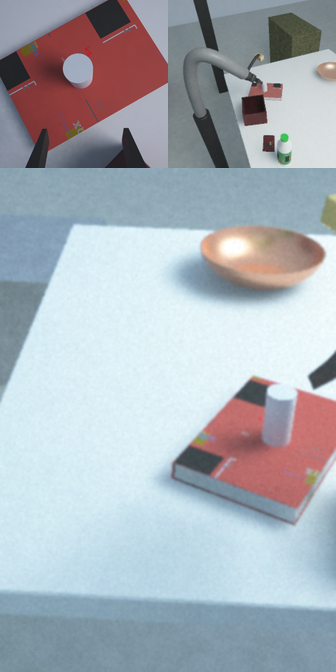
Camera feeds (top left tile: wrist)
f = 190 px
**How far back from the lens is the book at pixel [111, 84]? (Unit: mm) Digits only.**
237

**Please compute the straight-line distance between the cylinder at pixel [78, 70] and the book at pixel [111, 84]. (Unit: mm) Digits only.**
69

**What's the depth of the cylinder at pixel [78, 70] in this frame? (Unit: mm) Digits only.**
182

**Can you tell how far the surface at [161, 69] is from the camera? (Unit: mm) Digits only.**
237

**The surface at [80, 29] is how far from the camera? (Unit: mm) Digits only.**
246

